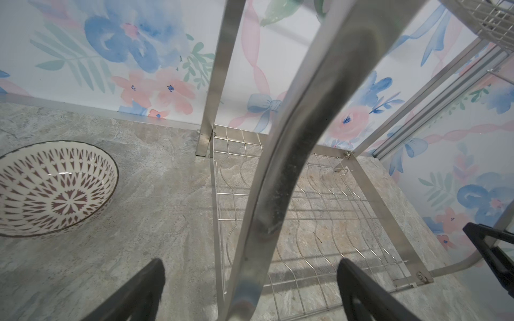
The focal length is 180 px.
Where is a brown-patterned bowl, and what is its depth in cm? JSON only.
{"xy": [59, 176], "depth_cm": 23.3}
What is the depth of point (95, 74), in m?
0.322
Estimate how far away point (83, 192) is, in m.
0.238
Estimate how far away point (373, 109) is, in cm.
54.7
